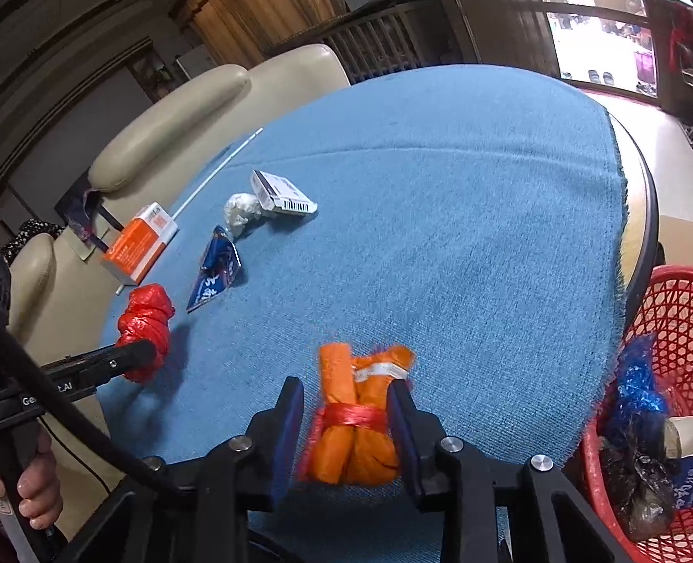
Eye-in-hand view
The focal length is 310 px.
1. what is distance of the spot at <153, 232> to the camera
0.439 meters
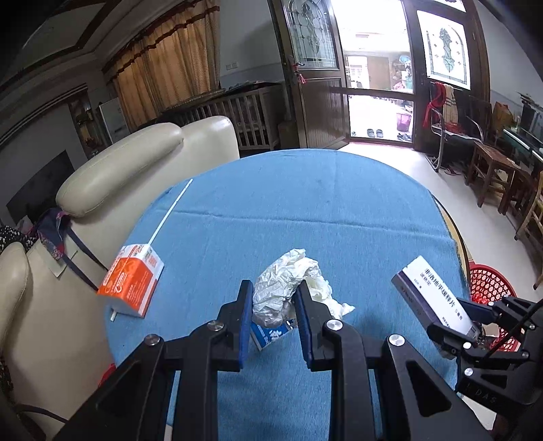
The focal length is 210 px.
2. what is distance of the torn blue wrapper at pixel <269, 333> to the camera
0.264 meters
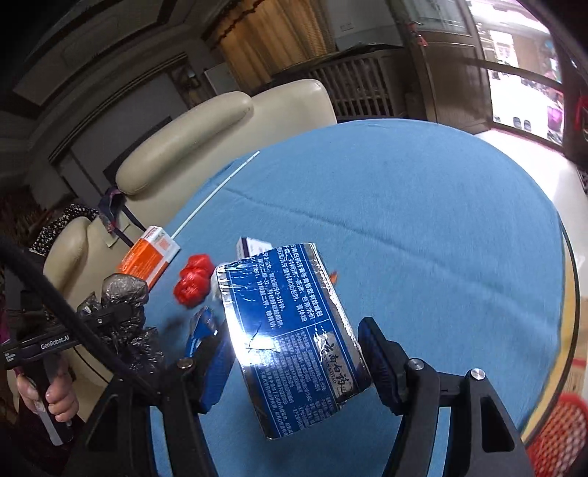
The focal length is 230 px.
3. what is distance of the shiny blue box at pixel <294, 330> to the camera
0.107 meters
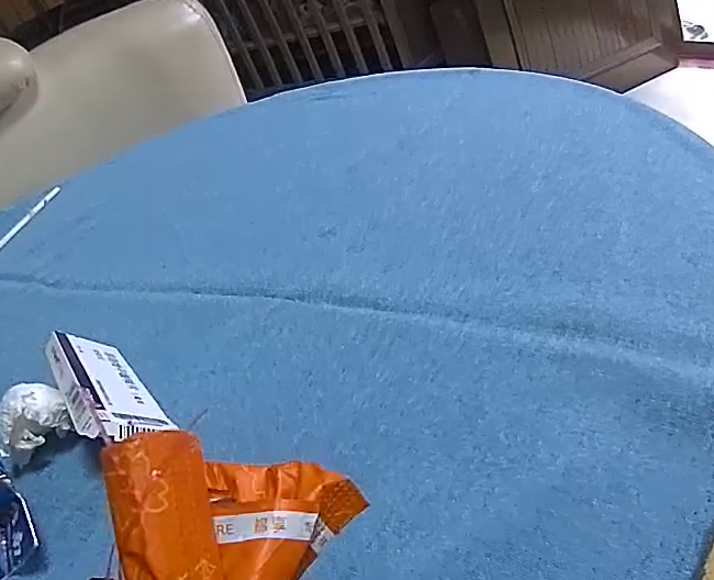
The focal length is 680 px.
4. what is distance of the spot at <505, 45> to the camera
1.844 meters
